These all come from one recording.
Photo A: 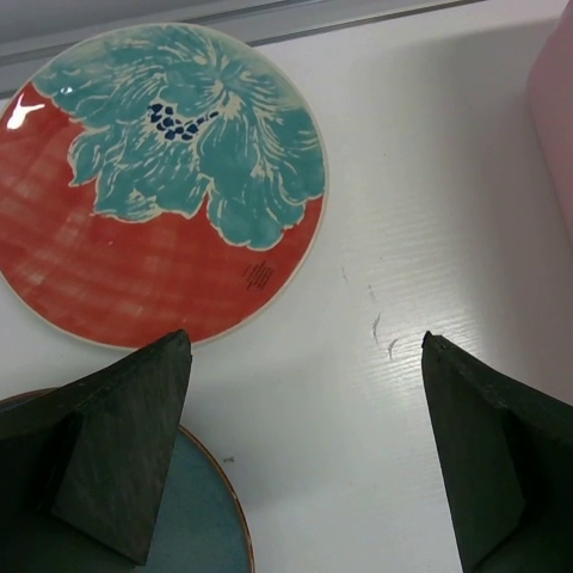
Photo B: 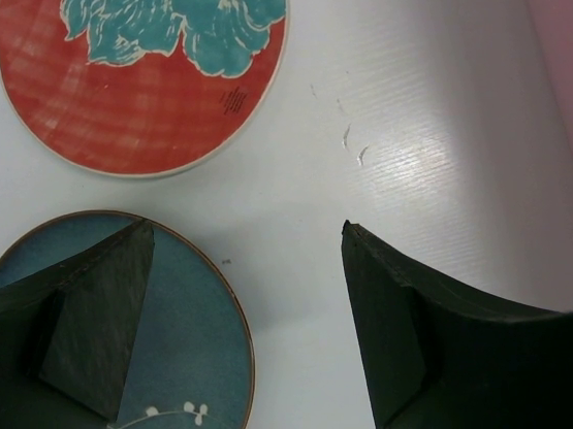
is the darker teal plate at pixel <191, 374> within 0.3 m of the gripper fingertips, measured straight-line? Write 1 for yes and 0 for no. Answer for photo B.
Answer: 1
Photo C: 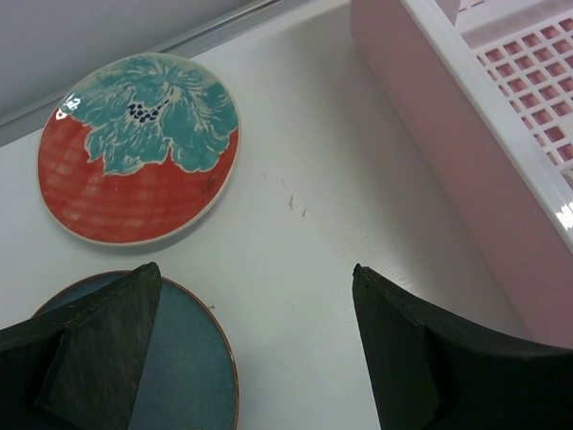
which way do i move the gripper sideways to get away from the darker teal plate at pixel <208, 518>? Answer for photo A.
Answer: right
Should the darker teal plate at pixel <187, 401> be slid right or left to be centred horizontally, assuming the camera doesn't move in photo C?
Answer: right
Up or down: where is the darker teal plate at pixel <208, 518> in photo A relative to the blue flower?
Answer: down
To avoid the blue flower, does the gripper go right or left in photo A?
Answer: right
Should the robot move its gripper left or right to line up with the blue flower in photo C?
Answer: left
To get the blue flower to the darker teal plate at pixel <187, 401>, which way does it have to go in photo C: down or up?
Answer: down
